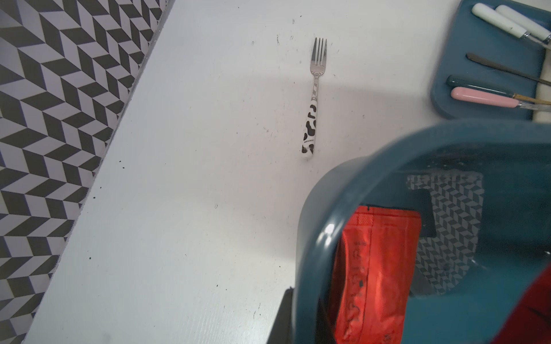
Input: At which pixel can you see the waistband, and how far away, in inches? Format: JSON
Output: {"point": null, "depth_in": null}
Input: At which pixel can you see the cow-print fork, and how far away, in inches? Format: JSON
Output: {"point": [311, 123], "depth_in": 11}
